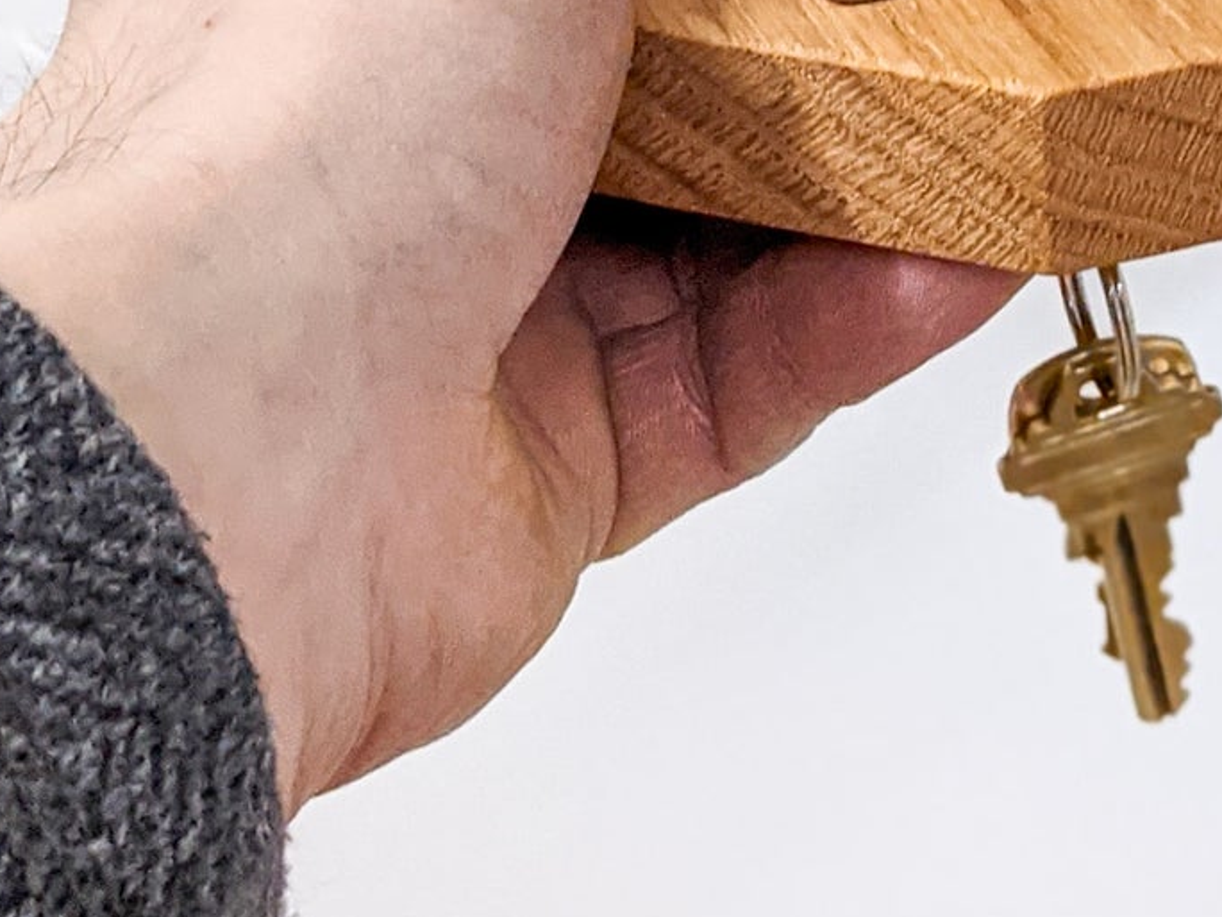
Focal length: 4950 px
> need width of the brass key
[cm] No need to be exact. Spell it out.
three centimetres
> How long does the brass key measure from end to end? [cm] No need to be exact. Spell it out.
five centimetres
